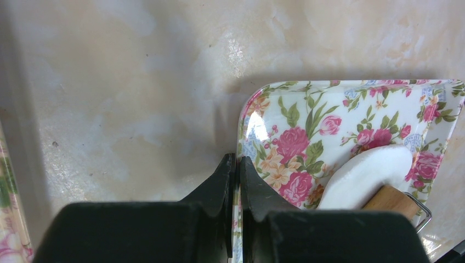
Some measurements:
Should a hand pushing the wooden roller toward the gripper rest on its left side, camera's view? No
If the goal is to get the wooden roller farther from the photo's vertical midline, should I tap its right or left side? Left
